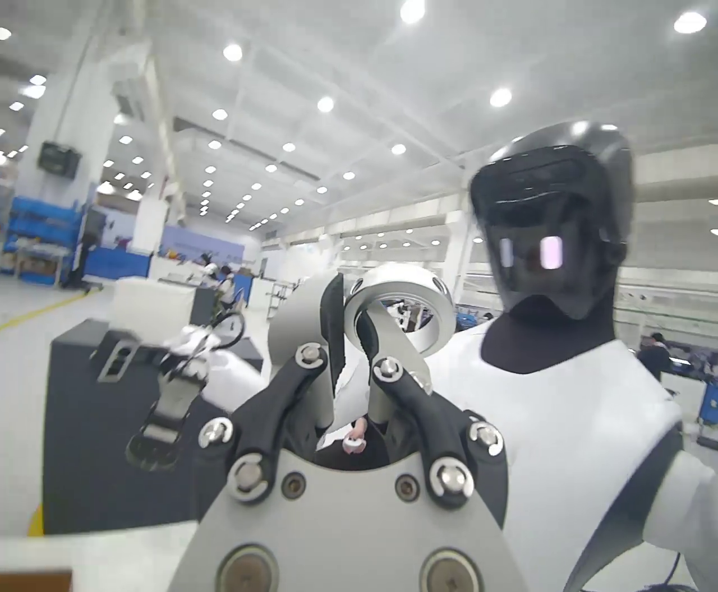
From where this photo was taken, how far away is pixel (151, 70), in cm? roughly 420.3cm
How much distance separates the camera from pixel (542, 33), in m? roughly 2.694m
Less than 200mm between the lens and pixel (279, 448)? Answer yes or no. yes
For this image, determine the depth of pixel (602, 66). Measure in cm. roughly 282.7cm
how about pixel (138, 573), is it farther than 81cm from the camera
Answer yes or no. no
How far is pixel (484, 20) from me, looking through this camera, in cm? roughly 274.6cm
